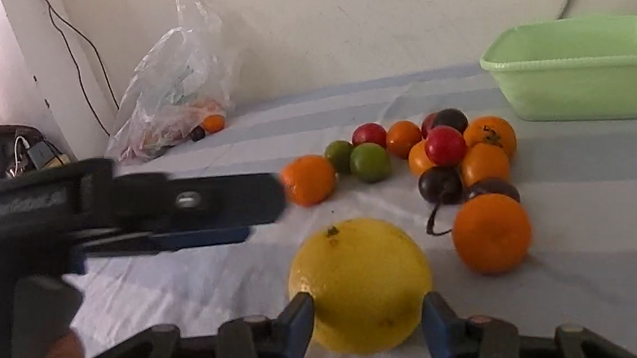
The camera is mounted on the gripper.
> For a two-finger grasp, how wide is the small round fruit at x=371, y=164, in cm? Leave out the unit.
2.9
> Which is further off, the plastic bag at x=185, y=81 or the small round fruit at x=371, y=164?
plastic bag
